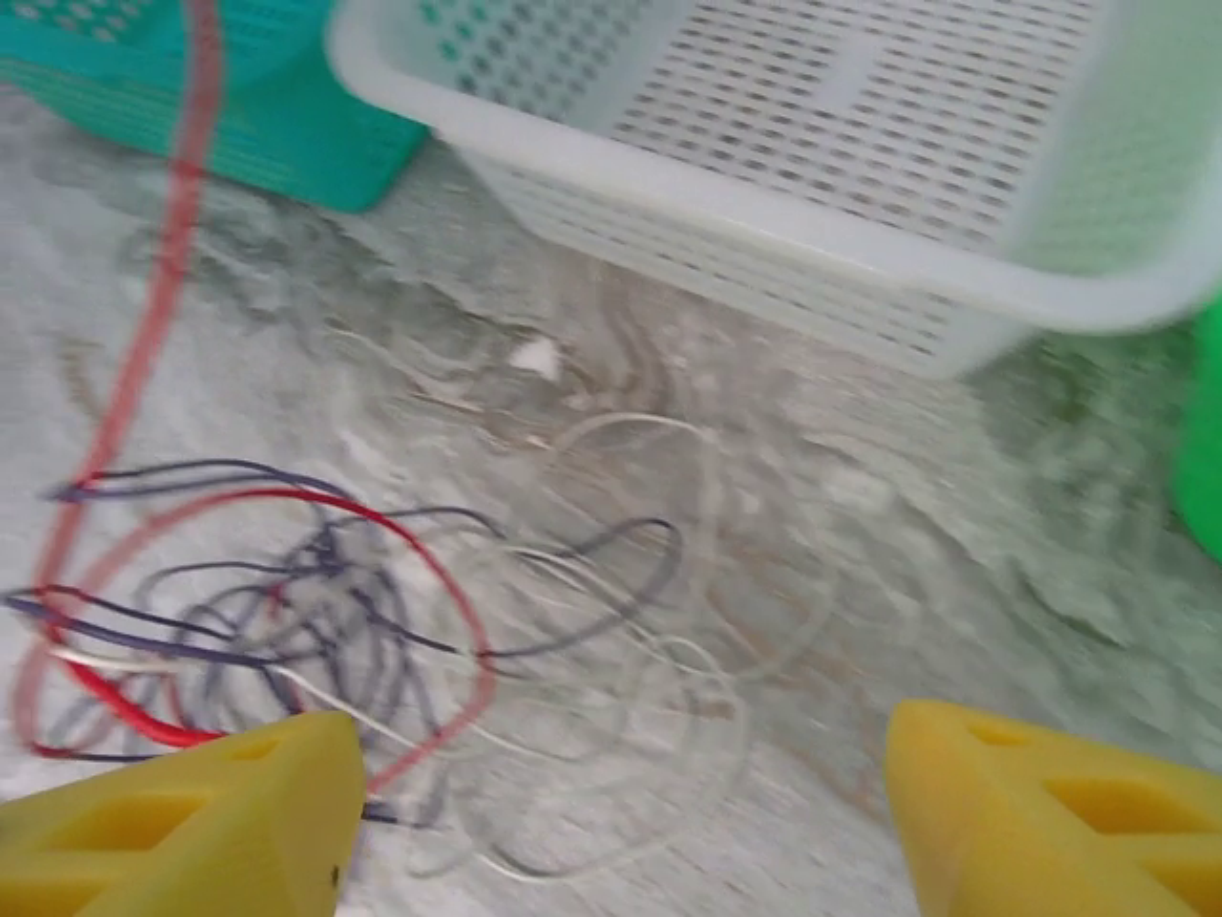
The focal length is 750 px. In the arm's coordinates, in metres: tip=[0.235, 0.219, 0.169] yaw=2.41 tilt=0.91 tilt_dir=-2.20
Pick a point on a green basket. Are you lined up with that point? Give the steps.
Green basket: at (1194, 472)
Where the gripper would land if lowered straight down: (690, 792)
Gap right in the image ≈ 0.157 m
Gap up in the image ≈ 0.082 m
Image right, in the arm's axes = (cos(yaw), sin(yaw)) = (cos(2.41), sin(2.41)) = (-0.744, 0.668)
Image up, in the arm's axes = (-sin(yaw), cos(yaw)) = (-0.668, -0.744)
Move = gap right · image right + gap up · image up = 0.157 · (-0.744, 0.668) + 0.082 · (-0.668, -0.744) = (-0.172, 0.044) m
Goal = tip + move = (0.235, 0.219) + (-0.172, 0.044) = (0.063, 0.263) m
Length of the move = √((-0.172)² + 0.044²) = 0.178 m
Lined up (within 0.02 m)? 0.178 ≥ 0.02, so no
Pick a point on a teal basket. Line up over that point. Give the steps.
Teal basket: at (100, 62)
Where the gripper would land if lowered straight down: (690, 792)
Gap right in the image ≈ -0.174 m
Gap up in the image ≈ 0.219 m
Image right, in the arm's axes = (cos(yaw), sin(yaw)) = (cos(2.41), sin(2.41)) = (-0.744, 0.668)
Image up, in the arm's axes = (-sin(yaw), cos(yaw)) = (-0.668, -0.744)
Move = gap right · image right + gap up · image up = -0.174 · (-0.744, 0.668) + 0.219 · (-0.668, -0.744) = (-0.017, -0.279) m
Goal = tip + move = (0.235, 0.219) + (-0.017, -0.279) = (0.218, -0.060) m
Length of the move = √((-0.017)² + (-0.279)²) = 0.280 m
Lined up before the move (within 0.02 m)? 0.280 ≥ 0.02, so no
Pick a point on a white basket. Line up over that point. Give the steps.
White basket: at (919, 182)
Where the gripper would land if lowered straight down: (690, 792)
Gap right in the image ≈ 0.109 m
Gap up in the image ≈ 0.226 m
Image right, in the arm's axes = (cos(yaw), sin(yaw)) = (cos(2.41), sin(2.41)) = (-0.744, 0.668)
Image up, in the arm's axes = (-sin(yaw), cos(yaw)) = (-0.668, -0.744)
Move = gap right · image right + gap up · image up = 0.109 · (-0.744, 0.668) + 0.226 · (-0.668, -0.744) = (-0.232, -0.095) m
Goal = tip + move = (0.235, 0.219) + (-0.232, -0.095) = (0.003, 0.124) m
Length of the move = √((-0.232)² + (-0.095)²) = 0.251 m
Lined up before the move (within 0.02 m)? 0.251 ≥ 0.02, so no
